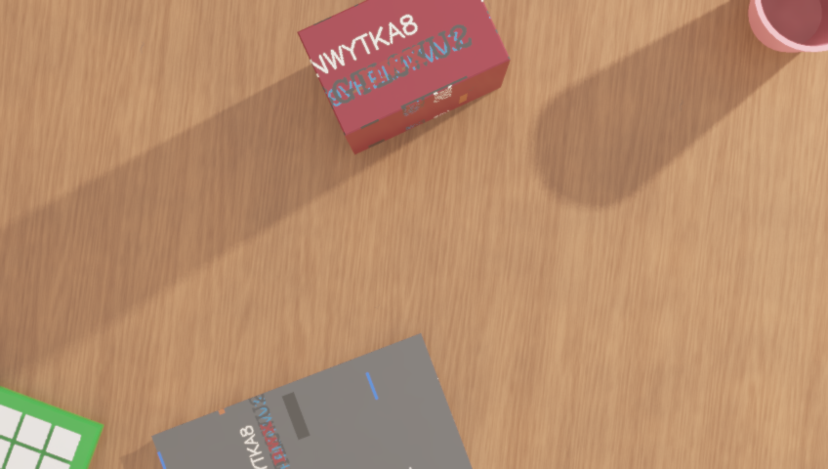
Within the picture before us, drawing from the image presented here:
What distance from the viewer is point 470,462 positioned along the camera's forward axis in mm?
1498

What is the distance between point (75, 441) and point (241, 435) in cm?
9.9

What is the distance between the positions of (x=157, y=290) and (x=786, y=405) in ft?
1.267

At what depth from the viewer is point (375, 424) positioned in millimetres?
1486

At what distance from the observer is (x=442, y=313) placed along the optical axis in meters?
1.501

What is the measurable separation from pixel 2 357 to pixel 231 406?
144 mm

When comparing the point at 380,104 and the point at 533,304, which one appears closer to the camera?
the point at 380,104

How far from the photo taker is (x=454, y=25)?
4.349 ft

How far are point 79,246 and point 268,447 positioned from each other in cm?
16.7

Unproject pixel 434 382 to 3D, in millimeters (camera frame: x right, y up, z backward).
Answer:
(13, -89, -1486)

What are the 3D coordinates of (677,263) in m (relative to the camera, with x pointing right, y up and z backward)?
(0.159, -0.017, -1.501)

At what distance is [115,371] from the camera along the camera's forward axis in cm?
150.1

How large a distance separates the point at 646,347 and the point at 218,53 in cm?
31.5

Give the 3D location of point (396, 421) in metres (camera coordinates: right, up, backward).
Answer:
(-0.010, -0.112, -1.486)

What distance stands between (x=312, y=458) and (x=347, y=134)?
24.8 centimetres

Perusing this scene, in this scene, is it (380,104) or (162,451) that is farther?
(162,451)

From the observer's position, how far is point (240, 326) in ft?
4.926

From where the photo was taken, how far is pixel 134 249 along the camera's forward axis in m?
1.503

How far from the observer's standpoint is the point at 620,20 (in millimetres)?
1505

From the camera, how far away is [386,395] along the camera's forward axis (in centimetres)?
148.6

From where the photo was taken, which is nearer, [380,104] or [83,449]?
[380,104]
